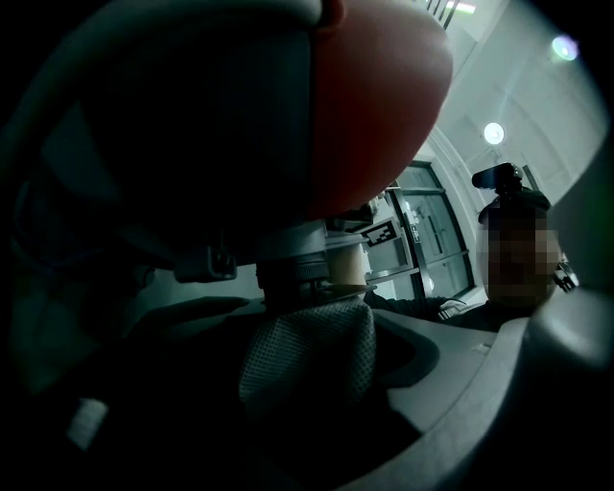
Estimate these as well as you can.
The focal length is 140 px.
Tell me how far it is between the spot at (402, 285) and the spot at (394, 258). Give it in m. Approx. 0.49 meters
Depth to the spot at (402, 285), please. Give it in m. Approx. 2.18 meters
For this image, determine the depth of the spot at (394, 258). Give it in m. Approx. 2.23 meters
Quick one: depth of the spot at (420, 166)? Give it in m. Approx. 3.07 meters
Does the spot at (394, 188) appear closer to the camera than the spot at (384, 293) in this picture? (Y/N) N
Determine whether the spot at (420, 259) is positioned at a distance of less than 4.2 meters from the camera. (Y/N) Y
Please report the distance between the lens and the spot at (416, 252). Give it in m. Approx. 2.19 meters
